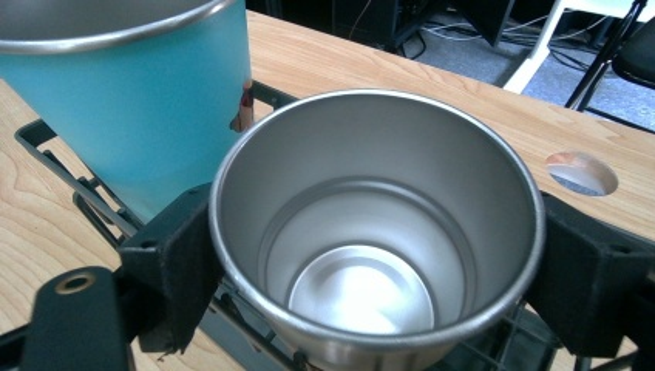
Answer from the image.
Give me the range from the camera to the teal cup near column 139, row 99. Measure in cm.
Estimated at 9.2 cm.
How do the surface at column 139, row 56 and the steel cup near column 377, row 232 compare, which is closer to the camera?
The nearer one is the surface at column 139, row 56.
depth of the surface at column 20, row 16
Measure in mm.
The camera is 84 mm from the surface at column 20, row 16.
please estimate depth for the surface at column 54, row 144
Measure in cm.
29.7 cm.
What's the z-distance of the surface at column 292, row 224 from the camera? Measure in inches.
Estimated at 4.6 in.
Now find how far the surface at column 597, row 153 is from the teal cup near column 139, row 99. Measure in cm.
That's roughly 32.9 cm.
